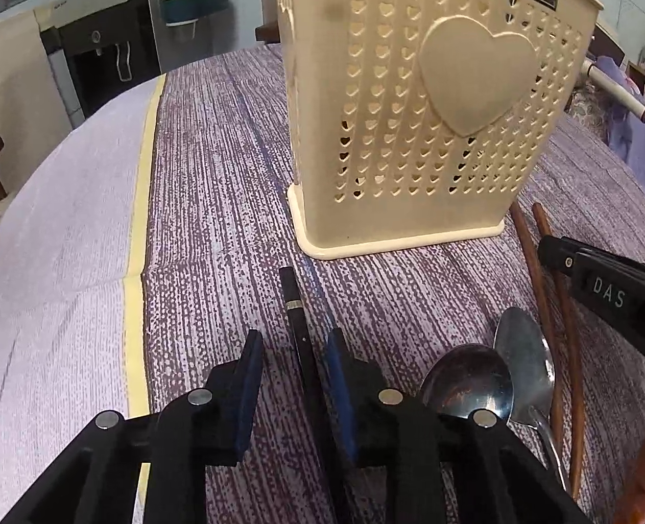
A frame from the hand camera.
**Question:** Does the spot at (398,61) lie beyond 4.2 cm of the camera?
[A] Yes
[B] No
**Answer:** A

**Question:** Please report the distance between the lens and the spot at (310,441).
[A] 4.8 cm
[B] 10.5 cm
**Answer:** B

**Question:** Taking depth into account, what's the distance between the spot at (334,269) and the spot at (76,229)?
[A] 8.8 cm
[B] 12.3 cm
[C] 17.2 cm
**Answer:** C

